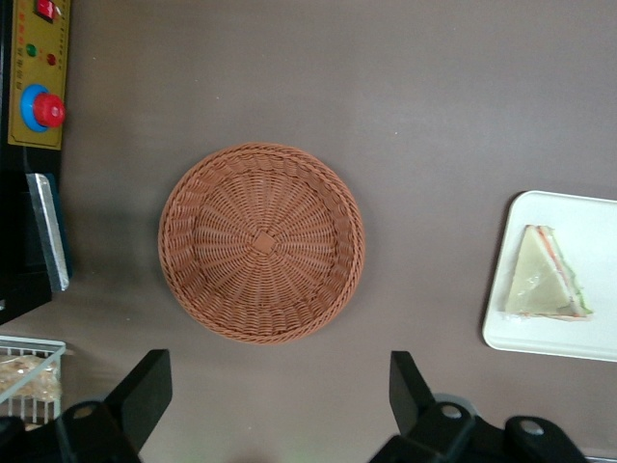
Q1. Which horizontal direction does the round brown wicker basket at (262, 231) take toward the sandwich at (545, 289) in this image, right or left? Answer in JSON.
A1. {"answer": "right"}

Q2. Is the width of the round brown wicker basket at (262, 231) greater than 0.1 m? Answer in JSON.
A2. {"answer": true}

